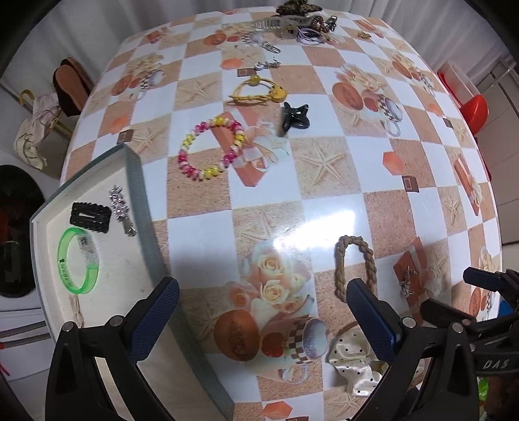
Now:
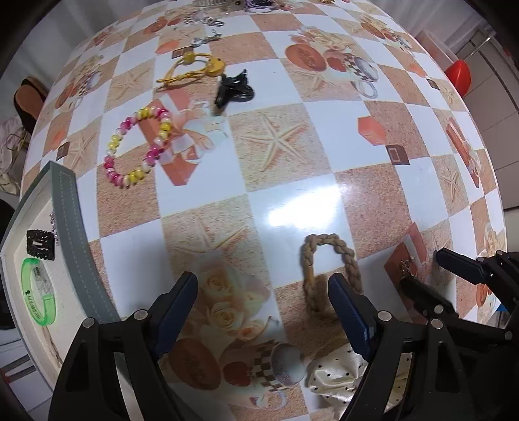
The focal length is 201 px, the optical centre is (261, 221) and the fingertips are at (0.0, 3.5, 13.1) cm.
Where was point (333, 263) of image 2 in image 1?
[357, 258]
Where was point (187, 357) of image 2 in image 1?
[233, 327]
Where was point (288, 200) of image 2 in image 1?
[330, 209]
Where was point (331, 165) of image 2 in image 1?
[361, 187]
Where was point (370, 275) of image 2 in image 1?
[383, 271]
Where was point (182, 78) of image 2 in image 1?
[252, 99]
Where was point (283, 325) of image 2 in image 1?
[317, 303]
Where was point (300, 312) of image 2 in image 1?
[331, 293]
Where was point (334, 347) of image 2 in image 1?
[353, 325]
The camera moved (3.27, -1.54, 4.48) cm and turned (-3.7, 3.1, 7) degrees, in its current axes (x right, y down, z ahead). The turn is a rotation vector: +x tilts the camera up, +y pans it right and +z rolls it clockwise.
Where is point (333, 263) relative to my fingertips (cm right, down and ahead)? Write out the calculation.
In image 1: (357, 258)
Lens distortion: small
Without the rotation = (357, 258) rotated by (3.7, -3.1, -7) degrees = (346, 233)
Shift in y = 233 - 263 = -30 px
Pixels from centre = 233 - 221 = 12 px
Depth = (focal length × move down - pixels from centre × move ahead) / shift = (201 × (-1.54) - 12 × 4.48) / (-30) = (-309.54 - 53.76) / (-30) = -363.3 / (-30) = 12.1 cm
Right of the camera ≈ 4.6 cm
Down from the camera ≈ 2.7 cm
Offset = (right, down, depth) - fingertips = (4.6, 2.7, 12.1) - (0.0, 3.5, 13.1) = (4.6, -0.8, -1.0) cm
Would the fingertips close on that exact spot? maybe
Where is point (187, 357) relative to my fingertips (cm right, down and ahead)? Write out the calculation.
In image 1: (233, 327)
Lens distortion: too large to triangulate
Depth by eye ≈ 11.7 cm
Right of the camera ≈ -5.5 cm
Down from the camera ≈ 10.2 cm
Offset = (right, down, depth) - fingertips = (-5.5, 10.2, 11.7) - (0.0, 3.5, 13.1) = (-5.5, 6.7, -1.4) cm
Would the fingertips close on that exact spot? no
